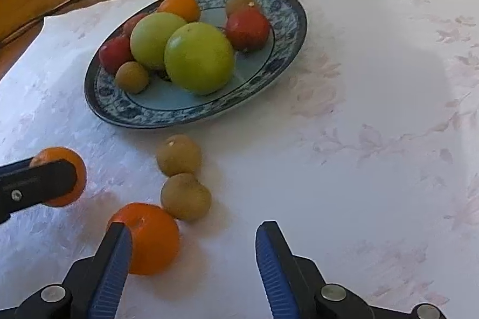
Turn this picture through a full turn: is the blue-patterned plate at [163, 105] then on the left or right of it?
left
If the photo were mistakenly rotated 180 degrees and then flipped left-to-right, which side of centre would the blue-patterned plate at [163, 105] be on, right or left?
left
